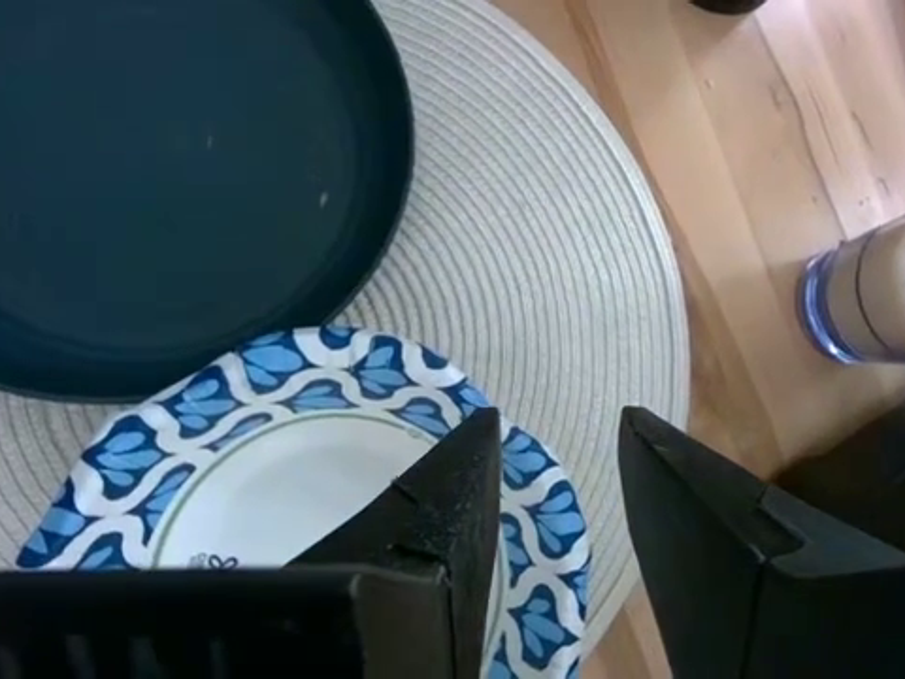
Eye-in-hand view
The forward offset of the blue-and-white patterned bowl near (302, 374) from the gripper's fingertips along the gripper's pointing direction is 9 centimeters.
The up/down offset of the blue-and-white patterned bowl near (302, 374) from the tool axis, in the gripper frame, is 3 centimeters down.
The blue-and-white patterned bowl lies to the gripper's left.
